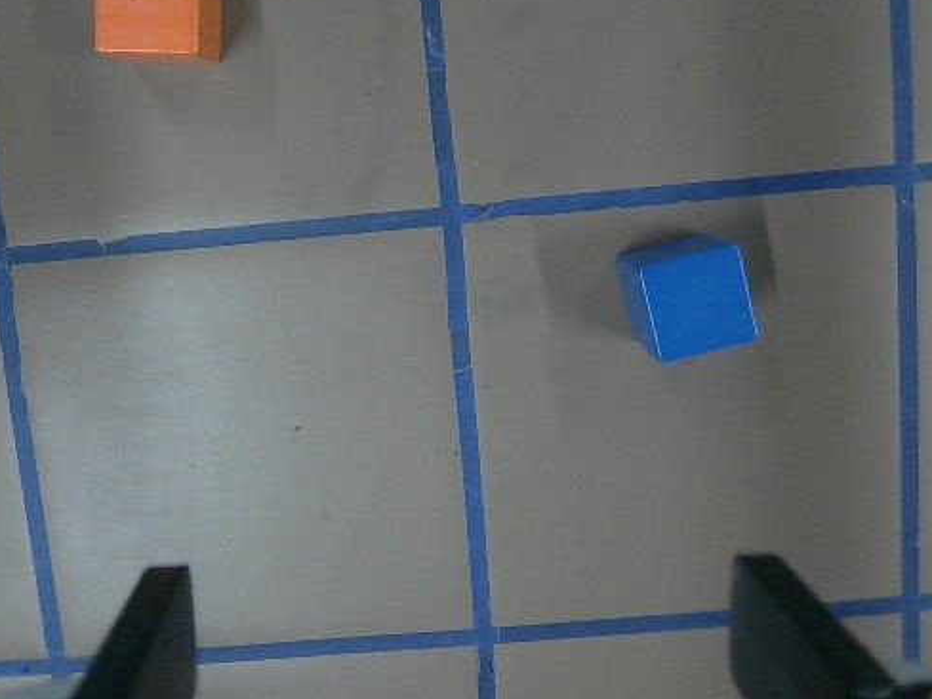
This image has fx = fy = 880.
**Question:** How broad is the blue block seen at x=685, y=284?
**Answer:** 0.058 m

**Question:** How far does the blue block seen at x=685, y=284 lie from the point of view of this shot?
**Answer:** 0.422 m

